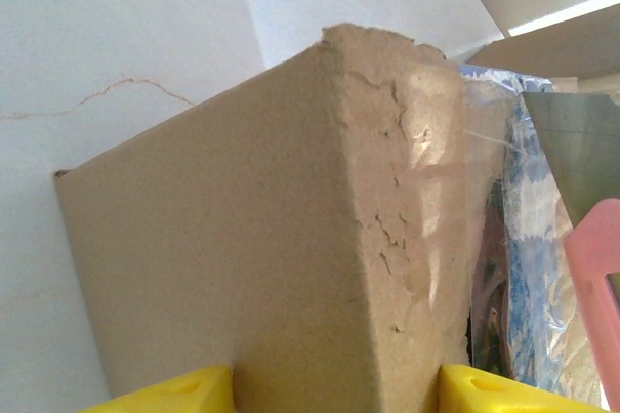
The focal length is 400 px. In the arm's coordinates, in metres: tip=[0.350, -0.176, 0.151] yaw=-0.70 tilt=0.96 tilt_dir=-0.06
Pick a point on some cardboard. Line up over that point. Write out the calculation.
Cardboard: at (277, 234)
Where the gripper would land: (335, 386)
Gap right in the image ≈ -0.023 m
Gap up in the image ≈ 0.034 m
Image right, in the arm's axes = (cos(yaw), sin(yaw)) = (cos(-0.70), sin(-0.70)) = (0.765, -0.644)
Image up, in the arm's axes = (-sin(yaw), cos(yaw)) = (0.644, 0.765)
Move = gap right × image right + gap up × image up = -0.023 × (0.765, -0.644) + 0.034 × (0.644, 0.765) = (0.004, 0.041) m
Goal = tip + move = (0.350, -0.176) + (0.004, 0.041) = (0.354, -0.135) m
Length of the move = √(0.004² + 0.041²) = 0.041 m
Lined up before moving (within 0.02 m)? 0.041 ≥ 0.02, so no
